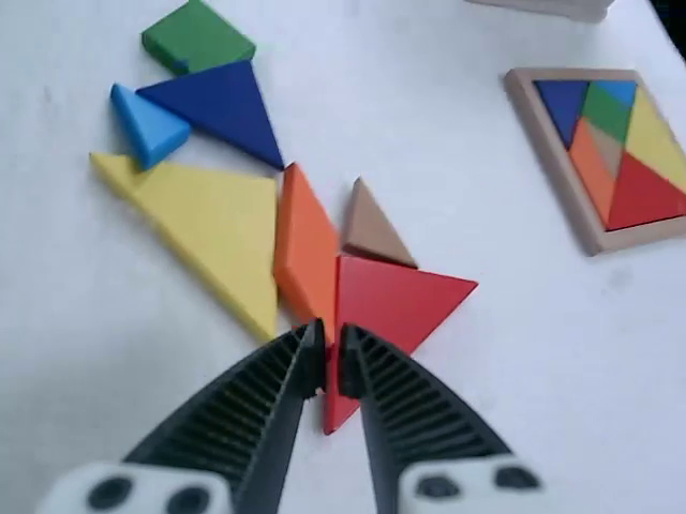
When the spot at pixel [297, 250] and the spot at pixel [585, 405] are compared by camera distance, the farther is the spot at pixel [585, 405].
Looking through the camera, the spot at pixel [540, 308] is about 9.5 inches away.
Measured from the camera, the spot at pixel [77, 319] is 6.4 inches away.
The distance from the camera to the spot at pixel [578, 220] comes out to 10.6 inches.
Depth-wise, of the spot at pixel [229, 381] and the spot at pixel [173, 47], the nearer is the spot at pixel [229, 381].
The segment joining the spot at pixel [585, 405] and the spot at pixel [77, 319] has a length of 8.5 inches.
